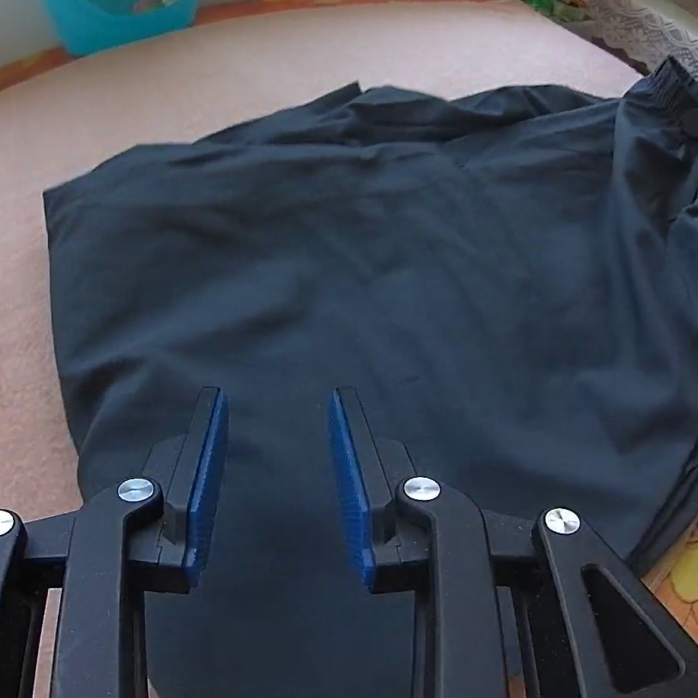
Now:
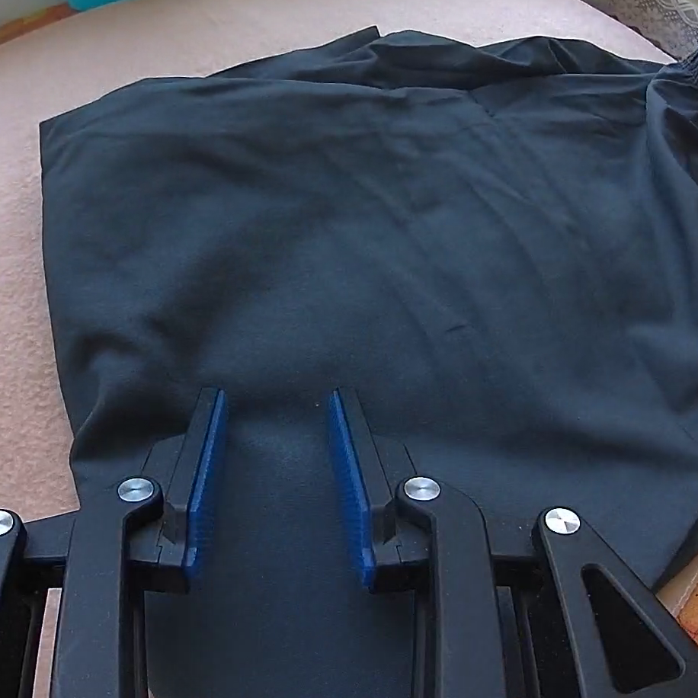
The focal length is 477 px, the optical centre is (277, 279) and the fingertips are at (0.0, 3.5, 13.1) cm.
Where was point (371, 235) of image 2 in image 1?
[337, 295]
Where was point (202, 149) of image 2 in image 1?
[186, 219]
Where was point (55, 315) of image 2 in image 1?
[62, 373]
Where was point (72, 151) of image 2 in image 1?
[71, 221]
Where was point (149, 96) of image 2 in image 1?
[140, 168]
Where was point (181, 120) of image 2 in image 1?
[168, 191]
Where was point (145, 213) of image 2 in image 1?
[137, 279]
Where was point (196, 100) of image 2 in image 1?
[182, 171]
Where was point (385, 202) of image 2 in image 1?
[351, 262]
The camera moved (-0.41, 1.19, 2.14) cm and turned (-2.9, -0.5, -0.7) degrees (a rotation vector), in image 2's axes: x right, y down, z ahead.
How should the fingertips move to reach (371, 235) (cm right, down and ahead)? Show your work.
Match in image 1: (337, 295)
Lens distortion: small
Corrected for the turn = (337, 295) rotated by (2.9, 0.5, 0.7) degrees = (341, 272)
Disparity in y = 272 − 235 = 37 px
Pixels from centre = 272 − 279 = -7 px
Depth = (focal length × move down − pixels from centre × move ahead) ÷ disparity = (477 × 1.19 − (-7) × 2.14) ÷ 37 = (567.63 − (-14.98)) ÷ 37 = 582.61 ÷ 37 = 15.7 cm
Right of the camera = (x − centre x) × depth ÷ focal length = (371 − 277) × 15.7 ÷ 477 = 3.1 cm
Down from the camera = (y − centre y) × depth ÷ focal length = (235 − 279) × 15.7 ÷ 477 = -1.4 cm
From the fingertips = (right, down, depth) − fingertips = (3.1, -1.4, 15.7) − (0.0, 3.5, 13.1) = (3.1, -4.9, 2.6) cm
If I closed now, would that point be between the fingertips? no
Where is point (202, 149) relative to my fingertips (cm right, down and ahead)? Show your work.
Match in image 1: (186, 219)
Lens distortion: too large to triangulate
Estimated depth ≈ 17.1 cm
Right of the camera ≈ -2.8 cm
Down from the camera ≈ -4.8 cm
From the fingertips = (right, down, depth) − fingertips = (-2.8, -4.8, 17.1) − (0.0, 3.5, 13.1) = (-2.8, -8.3, 4.0) cm
If I closed now, would that point be between the fingertips? no
